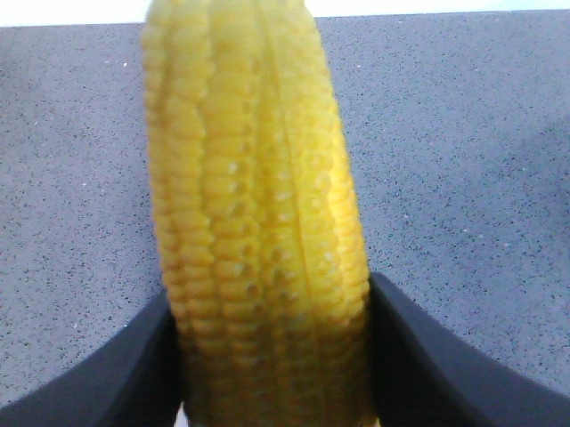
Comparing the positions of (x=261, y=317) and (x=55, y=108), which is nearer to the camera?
(x=261, y=317)

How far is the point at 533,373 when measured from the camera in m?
0.361

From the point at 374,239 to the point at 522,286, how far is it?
133mm

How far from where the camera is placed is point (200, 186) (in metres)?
0.088

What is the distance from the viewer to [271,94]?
8.7 cm

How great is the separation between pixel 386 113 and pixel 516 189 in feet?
0.466

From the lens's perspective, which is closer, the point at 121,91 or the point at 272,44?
the point at 272,44

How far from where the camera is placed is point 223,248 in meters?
0.089

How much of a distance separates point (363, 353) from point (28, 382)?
13.15 inches

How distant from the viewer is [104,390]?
0.071 m

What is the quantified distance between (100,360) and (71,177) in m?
0.360

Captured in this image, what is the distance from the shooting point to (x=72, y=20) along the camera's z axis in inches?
18.30

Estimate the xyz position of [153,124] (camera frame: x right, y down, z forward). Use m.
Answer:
(-0.024, -0.014, 0.090)

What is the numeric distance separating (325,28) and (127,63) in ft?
0.702

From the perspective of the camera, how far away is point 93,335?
0.353 metres

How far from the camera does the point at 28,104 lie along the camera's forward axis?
16.90 inches

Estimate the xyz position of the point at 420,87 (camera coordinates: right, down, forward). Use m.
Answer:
(0.153, -0.111, 0.460)

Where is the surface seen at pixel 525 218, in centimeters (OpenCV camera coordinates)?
(23.5, 2.2, 41.2)

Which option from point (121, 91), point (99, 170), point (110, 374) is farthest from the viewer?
point (121, 91)

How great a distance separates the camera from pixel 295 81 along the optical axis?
0.292 feet

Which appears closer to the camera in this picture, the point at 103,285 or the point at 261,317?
the point at 261,317

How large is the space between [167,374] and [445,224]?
1.179ft

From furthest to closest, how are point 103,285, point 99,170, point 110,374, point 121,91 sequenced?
point 121,91, point 99,170, point 103,285, point 110,374
